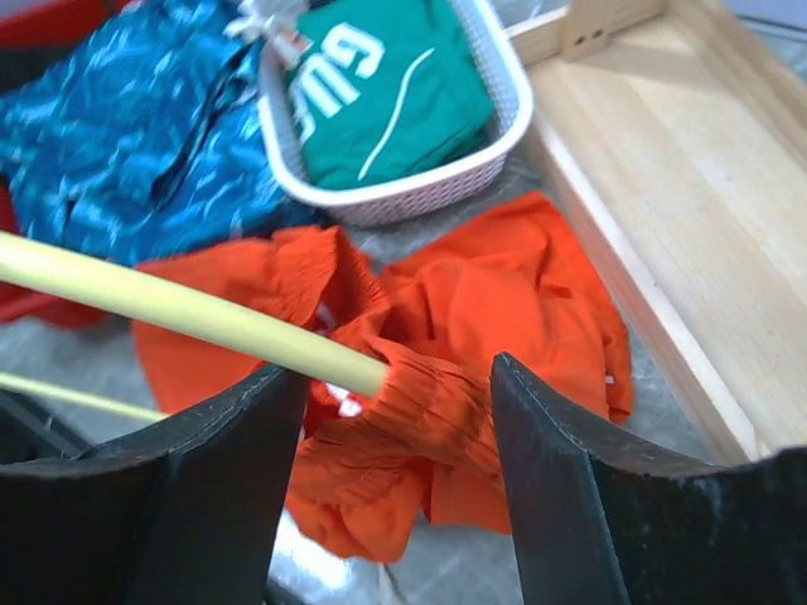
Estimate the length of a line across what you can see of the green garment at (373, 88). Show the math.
True size ≈ 19.1 cm
Edge pixels: (294, 105), (474, 67)
Size in the image = √((474 - 294)² + (105 - 67)²) = 184 px
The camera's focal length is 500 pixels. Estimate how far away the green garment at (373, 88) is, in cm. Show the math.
Depth = focal length × true size / size in the image = 500 × 19.1 / 184 = 51.9 cm
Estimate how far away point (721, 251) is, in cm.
44.0
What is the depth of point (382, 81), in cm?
50.0
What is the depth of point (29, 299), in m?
0.428
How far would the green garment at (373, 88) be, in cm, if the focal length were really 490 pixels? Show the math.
Depth = focal length × true size / size in the image = 490 × 19.1 / 184 = 50.9 cm
